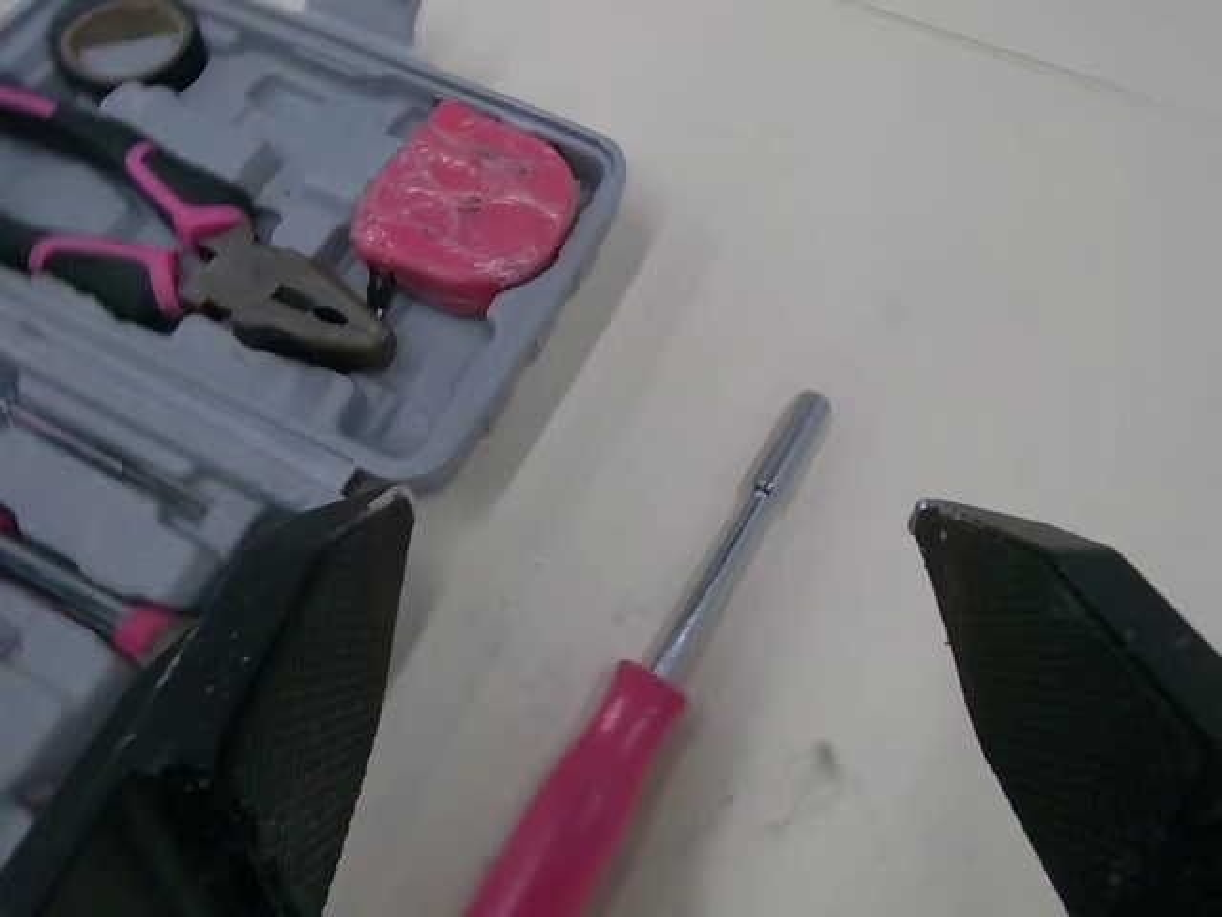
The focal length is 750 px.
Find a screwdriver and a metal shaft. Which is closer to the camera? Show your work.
Screwdriver: pixel (545, 874), depth ≈ 15.7 cm
Metal shaft: pixel (791, 447), depth ≈ 20.0 cm
Comparison: 15.7 < 20.0
Closer to the camera: screwdriver
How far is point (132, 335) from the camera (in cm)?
19.3
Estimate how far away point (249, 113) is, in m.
0.230
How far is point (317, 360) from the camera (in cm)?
19.8
